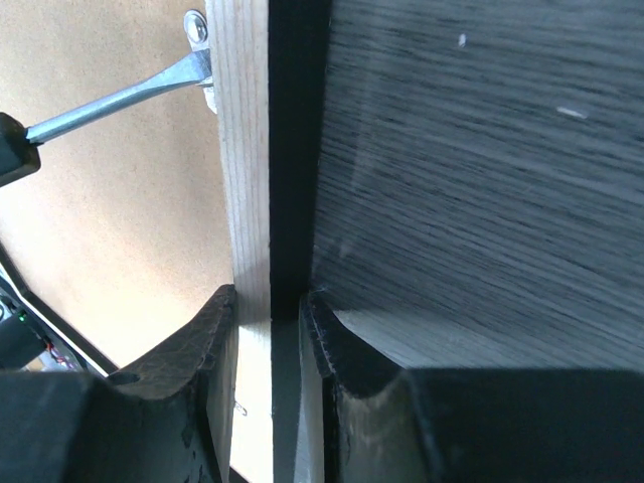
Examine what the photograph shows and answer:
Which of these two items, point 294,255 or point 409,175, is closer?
point 409,175

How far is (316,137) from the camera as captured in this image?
103 mm

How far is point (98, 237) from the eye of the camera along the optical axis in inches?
8.17

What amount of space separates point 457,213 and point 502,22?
3.8 cm

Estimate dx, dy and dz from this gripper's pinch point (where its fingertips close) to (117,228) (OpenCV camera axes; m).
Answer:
(-0.073, -0.026, 0.038)

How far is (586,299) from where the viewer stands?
3.60 inches

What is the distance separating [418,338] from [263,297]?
0.046m

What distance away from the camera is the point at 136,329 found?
26.0cm

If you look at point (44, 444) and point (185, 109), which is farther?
point (185, 109)

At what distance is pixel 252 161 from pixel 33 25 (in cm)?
10.1

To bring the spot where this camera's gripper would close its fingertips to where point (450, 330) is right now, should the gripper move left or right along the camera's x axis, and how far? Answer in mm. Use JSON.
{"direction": "right", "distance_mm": 52}

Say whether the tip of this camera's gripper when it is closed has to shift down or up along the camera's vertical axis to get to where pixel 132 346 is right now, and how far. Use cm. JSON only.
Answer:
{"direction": "down", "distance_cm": 5.4}

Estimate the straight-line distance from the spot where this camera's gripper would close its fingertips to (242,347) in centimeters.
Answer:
2.0

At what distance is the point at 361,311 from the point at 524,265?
53 mm

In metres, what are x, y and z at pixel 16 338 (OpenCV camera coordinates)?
(-0.371, 0.118, 0.491)

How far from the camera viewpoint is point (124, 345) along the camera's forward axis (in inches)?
11.87

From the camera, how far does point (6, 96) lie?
0.177 meters

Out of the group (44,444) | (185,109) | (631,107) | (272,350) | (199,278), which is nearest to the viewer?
(44,444)

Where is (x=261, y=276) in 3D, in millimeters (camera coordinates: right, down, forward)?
(-17, 10, 120)

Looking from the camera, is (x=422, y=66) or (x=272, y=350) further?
(x=272, y=350)

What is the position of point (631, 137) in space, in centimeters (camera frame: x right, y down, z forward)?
(4.7, -1.6, 7.2)

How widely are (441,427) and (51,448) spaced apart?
0.030m

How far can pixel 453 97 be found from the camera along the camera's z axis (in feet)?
0.272

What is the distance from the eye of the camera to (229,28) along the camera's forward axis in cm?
8.0

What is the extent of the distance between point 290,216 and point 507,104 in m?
0.054

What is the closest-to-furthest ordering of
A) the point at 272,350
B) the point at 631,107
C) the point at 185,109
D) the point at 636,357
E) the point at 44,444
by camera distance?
1. the point at 44,444
2. the point at 631,107
3. the point at 636,357
4. the point at 185,109
5. the point at 272,350

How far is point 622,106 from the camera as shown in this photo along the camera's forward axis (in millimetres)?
70
